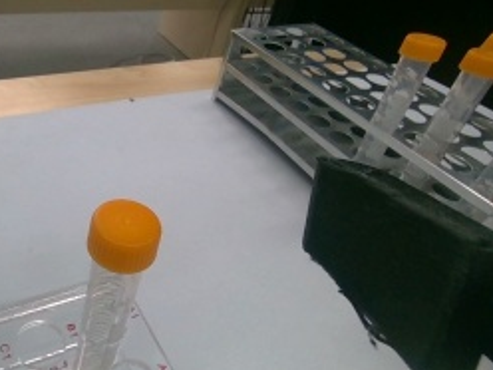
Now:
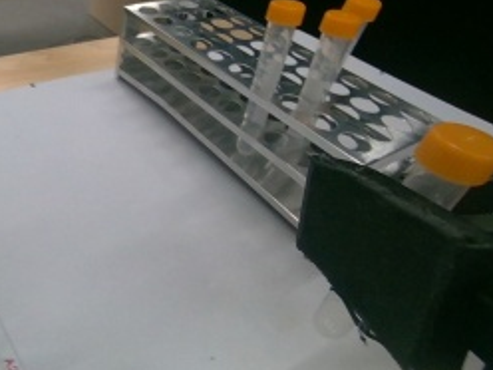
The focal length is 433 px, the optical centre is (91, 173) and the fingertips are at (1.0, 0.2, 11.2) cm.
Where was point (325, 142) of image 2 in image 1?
[456, 183]
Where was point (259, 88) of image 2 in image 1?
[380, 121]
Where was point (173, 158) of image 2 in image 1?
[274, 185]
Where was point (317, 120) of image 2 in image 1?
[441, 159]
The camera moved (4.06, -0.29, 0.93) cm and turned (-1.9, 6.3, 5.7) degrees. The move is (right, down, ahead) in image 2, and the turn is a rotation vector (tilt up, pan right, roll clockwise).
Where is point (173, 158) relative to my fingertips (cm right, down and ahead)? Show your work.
In image 1: (274, 185)
Lens distortion: small
With the camera's turn undone = (274, 185) rotated by (1.9, -6.3, -5.7) degrees = (220, 155)
Shift in x = 220 − 173 = 47 px
Pixels from centre = 220 − 91 = 129 px
Depth = (focal length × move right − pixels from centre × move ahead) / shift = (433 × 4.06 − 129 × 0.93) / 47 = (1757.98 − 119.97) / 47 = 1638.01 / 47 = 34.9 cm
Right of the camera = (x − centre x) × depth / focal length = (173 − 91) × 34.9 / 433 = 6.6 cm
Down from the camera = (y − centre y) × depth / focal length = (158 − 173) × 34.9 / 433 = -1.2 cm
Offset = (right, down, depth) − fingertips = (6.6, -1.2, 34.9) − (1.0, 0.2, 11.2) = (5.6, -1.4, 23.7) cm
Is that point where the fingertips would close? no
